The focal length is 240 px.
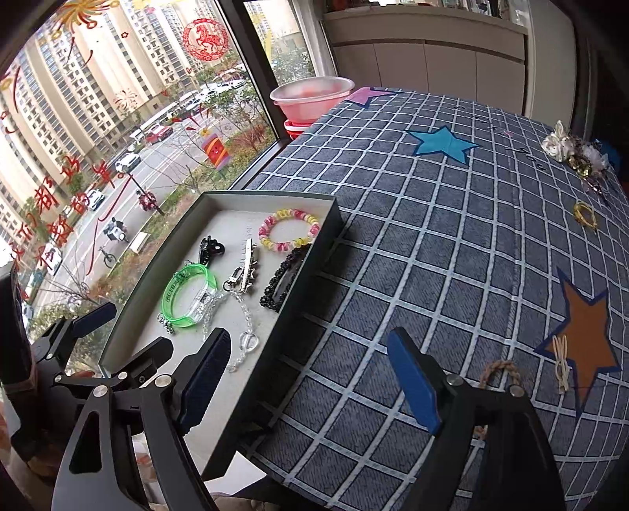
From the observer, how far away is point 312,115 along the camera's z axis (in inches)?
36.02

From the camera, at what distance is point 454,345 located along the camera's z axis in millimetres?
161

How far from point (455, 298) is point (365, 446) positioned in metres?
0.142

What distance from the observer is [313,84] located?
100.8 centimetres

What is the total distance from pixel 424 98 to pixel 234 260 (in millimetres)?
566

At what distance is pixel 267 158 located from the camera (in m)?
1.171

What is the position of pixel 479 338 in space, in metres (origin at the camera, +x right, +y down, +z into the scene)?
(0.140, 0.057, 0.156)

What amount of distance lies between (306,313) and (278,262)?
2.55 inches

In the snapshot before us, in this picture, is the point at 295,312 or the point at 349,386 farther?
the point at 295,312

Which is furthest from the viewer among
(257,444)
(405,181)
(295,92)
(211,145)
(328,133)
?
(295,92)

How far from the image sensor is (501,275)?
175 mm

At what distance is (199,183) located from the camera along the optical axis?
0.941 meters

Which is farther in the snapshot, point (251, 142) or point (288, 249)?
point (251, 142)

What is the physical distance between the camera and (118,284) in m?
0.729

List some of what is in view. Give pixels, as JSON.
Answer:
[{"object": "bangle", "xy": [189, 294]}, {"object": "brown braided band", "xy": [501, 372]}]

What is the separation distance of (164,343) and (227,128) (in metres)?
1.109

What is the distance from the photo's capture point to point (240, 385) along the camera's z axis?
7.39 inches

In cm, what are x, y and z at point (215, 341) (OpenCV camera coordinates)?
(-4.1, 3.2, 9.7)
